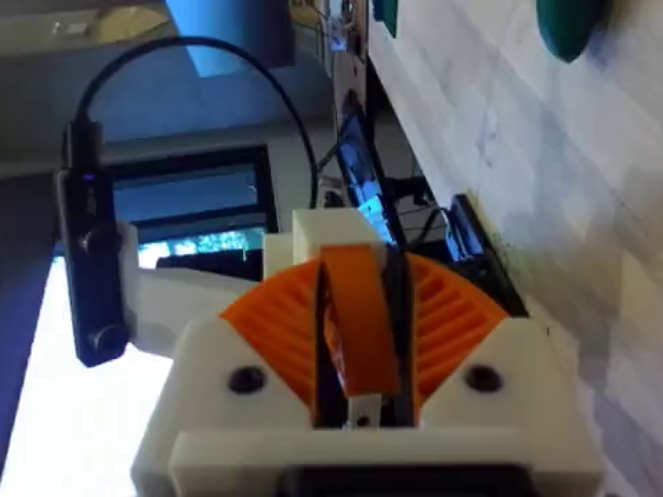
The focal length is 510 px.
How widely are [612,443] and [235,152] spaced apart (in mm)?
3565

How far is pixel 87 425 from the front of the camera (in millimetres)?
2399

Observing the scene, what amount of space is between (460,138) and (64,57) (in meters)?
3.404

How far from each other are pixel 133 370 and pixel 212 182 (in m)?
1.410

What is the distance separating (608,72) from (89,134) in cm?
30.3

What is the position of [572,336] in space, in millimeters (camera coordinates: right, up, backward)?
(161, -59, -332)

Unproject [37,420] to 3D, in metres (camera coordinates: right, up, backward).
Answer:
(-1.353, -0.795, -2.402)

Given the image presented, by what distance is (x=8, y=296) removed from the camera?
2879 mm

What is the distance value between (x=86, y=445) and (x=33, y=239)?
4.711 ft

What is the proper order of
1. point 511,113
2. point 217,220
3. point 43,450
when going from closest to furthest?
point 511,113
point 43,450
point 217,220

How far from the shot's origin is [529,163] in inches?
13.85

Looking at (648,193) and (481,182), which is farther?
(481,182)

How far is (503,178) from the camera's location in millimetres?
399

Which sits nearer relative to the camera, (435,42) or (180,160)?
(435,42)

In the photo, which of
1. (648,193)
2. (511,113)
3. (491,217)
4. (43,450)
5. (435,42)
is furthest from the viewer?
(43,450)

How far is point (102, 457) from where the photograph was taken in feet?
7.592

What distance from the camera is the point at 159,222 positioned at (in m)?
3.271

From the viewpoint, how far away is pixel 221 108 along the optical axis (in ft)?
11.890

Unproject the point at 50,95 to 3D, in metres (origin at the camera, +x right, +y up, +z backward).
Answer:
(-1.803, 0.984, -3.313)

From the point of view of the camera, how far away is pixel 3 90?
322.5cm

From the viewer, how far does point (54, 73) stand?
127.04 inches

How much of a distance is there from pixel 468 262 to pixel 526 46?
0.183 m

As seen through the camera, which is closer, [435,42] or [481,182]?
[481,182]
